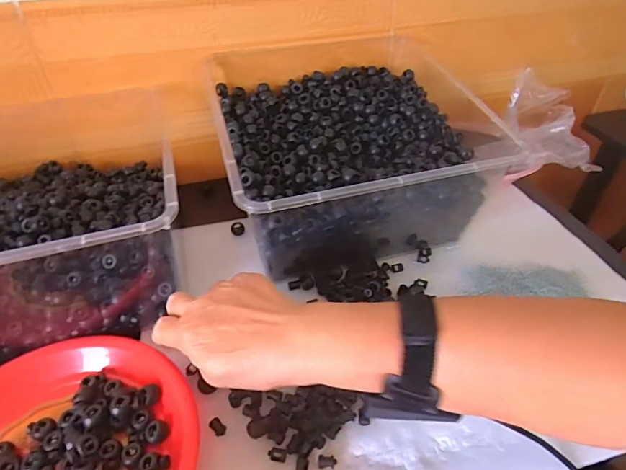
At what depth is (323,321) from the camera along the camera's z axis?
0.276 metres

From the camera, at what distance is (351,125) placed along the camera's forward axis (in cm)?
54.2

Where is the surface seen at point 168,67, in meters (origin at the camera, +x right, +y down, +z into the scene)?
(-0.184, -0.214, 0.534)

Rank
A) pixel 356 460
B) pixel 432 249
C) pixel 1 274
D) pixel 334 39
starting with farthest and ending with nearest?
pixel 334 39 > pixel 432 249 > pixel 1 274 > pixel 356 460

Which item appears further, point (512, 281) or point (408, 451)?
point (512, 281)

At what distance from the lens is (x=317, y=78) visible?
0.565 m

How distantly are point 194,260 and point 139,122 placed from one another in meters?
0.208

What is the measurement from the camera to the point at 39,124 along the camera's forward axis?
1.740 feet

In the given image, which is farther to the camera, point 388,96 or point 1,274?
point 388,96

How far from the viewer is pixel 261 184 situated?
1.449 feet

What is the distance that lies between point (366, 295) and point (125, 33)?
41.8 centimetres

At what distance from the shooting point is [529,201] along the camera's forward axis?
568 mm

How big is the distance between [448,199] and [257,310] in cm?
24.6

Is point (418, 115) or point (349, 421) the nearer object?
point (349, 421)

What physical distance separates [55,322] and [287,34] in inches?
17.05

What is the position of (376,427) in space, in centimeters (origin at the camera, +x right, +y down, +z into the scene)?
(5.2, 15.9, 34.6)

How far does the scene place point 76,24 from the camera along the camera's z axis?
479 mm

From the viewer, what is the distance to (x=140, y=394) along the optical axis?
0.349m

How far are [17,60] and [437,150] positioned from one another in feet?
1.622

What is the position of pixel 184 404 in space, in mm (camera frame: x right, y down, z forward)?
(-104, 138, 340)

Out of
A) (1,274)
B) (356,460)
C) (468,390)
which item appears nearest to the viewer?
(468,390)

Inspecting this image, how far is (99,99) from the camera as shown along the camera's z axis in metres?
0.536

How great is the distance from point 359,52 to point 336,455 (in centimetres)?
50.5
